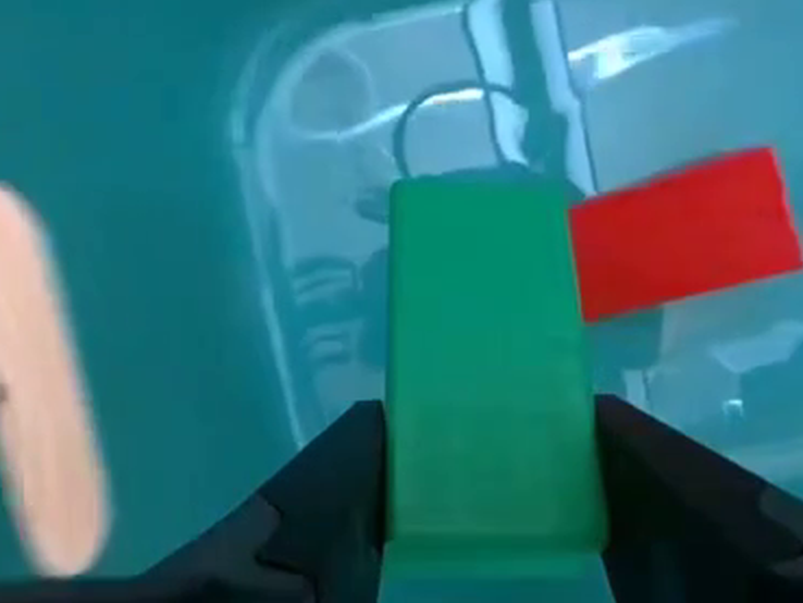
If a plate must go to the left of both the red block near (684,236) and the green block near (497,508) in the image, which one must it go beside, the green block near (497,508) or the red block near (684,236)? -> the green block
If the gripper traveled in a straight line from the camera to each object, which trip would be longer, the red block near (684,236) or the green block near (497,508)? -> the red block
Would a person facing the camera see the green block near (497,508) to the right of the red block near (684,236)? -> yes
